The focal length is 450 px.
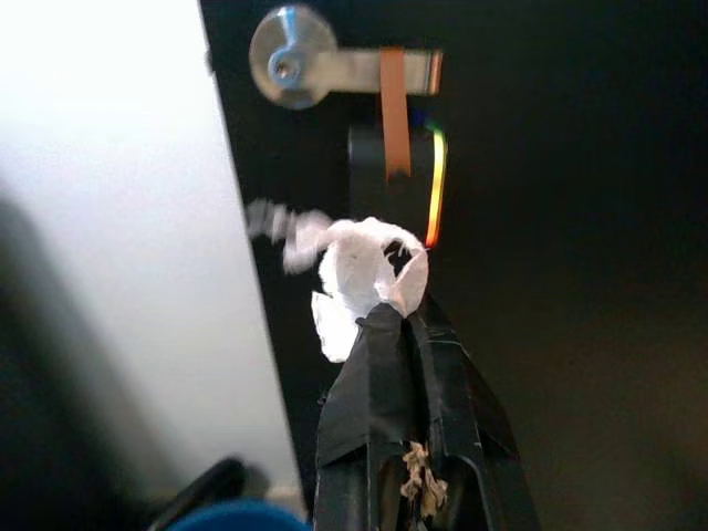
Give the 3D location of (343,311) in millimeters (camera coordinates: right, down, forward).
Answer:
(-3, 13, 111)

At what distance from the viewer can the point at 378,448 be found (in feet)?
0.202

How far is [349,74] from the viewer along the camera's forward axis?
1.037 feet

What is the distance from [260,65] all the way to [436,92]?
0.134m

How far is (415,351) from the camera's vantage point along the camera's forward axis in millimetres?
79

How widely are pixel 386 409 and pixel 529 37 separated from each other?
1.103 feet

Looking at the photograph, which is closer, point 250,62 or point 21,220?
point 250,62

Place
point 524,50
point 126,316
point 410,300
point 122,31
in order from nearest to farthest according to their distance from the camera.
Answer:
point 410,300 < point 524,50 < point 122,31 < point 126,316

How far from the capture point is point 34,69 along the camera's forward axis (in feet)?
1.611

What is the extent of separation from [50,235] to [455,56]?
565mm

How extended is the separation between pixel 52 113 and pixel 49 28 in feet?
0.301

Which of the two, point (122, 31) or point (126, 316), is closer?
point (122, 31)

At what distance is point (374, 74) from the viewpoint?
31.3 cm

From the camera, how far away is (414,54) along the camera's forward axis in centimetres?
32.1

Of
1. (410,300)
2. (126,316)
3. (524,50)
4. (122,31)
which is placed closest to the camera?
(410,300)

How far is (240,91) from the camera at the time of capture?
35.4 centimetres

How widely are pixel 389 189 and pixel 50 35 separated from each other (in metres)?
0.424

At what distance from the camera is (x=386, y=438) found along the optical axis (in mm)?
64

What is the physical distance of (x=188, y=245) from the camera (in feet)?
1.967

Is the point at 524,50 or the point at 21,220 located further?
the point at 21,220

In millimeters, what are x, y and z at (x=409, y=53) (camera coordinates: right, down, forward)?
(40, -149, 324)

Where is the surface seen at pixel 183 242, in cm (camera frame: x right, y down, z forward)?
(-22.7, -2.2, 59.8)

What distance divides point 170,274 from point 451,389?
0.619 meters
